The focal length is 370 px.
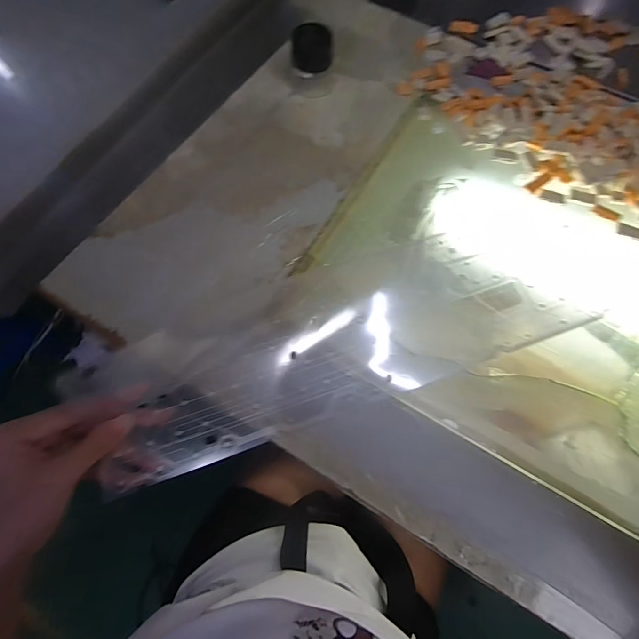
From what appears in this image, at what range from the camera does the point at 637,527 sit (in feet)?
0.834

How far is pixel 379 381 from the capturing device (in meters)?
0.287

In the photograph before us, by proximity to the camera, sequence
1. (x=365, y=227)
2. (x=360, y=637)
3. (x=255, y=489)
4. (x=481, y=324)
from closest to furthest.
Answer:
1. (x=360, y=637)
2. (x=481, y=324)
3. (x=365, y=227)
4. (x=255, y=489)

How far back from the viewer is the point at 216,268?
0.325m

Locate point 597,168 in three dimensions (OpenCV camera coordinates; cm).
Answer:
(25.6, -13.9, 33.9)

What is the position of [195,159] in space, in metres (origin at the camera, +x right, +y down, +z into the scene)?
(-0.122, -0.156, 0.361)

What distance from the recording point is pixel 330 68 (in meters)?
0.394

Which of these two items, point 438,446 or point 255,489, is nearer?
point 438,446

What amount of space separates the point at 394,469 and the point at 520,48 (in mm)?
445

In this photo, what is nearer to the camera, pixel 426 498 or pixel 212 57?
pixel 426 498

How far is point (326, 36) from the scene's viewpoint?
355 mm

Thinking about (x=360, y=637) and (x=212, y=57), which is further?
(x=212, y=57)

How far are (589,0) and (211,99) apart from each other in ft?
1.486

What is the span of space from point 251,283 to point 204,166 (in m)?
0.134

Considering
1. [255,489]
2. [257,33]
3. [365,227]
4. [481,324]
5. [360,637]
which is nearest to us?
[360,637]

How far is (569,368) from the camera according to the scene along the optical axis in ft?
1.309

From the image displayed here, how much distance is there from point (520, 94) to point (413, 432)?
1.159ft

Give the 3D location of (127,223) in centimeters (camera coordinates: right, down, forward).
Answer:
(-17.8, -8.8, 34.1)

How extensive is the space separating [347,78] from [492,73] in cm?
15.4

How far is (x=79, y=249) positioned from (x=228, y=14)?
25.4 centimetres

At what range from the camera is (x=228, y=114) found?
1.244 feet

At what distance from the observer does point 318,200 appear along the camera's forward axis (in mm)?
346

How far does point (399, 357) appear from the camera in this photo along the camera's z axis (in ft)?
0.965
